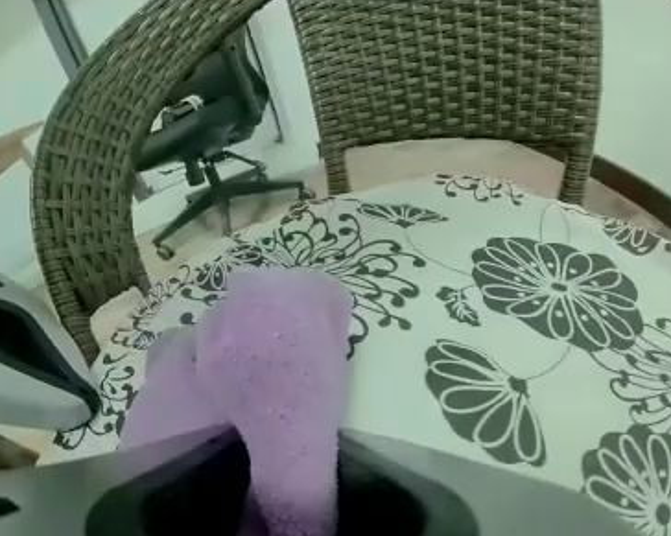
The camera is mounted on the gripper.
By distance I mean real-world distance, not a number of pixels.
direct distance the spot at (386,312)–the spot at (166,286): 0.155 metres
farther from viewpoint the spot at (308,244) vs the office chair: The office chair
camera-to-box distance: No box in view
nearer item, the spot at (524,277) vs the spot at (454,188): The spot at (524,277)
